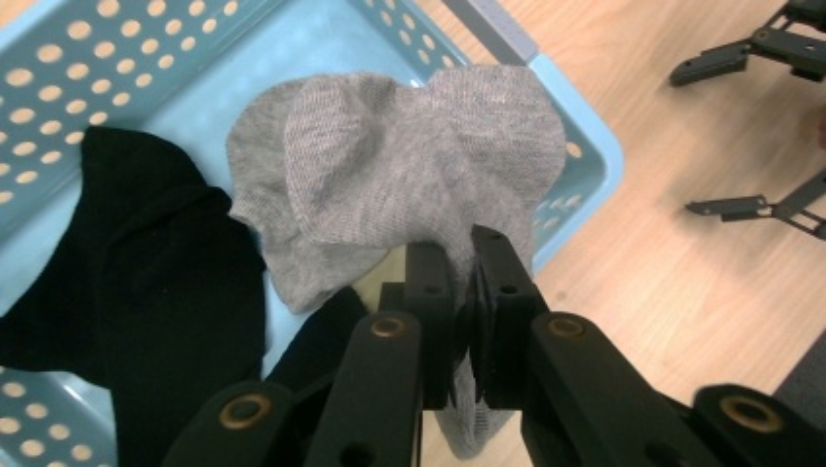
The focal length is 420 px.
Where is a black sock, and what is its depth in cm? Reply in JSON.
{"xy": [137, 283], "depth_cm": 22.1}
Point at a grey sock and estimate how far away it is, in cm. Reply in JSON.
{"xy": [410, 164], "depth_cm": 10.6}
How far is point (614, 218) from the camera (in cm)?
27.0
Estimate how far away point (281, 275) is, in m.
0.225
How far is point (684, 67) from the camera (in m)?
0.259
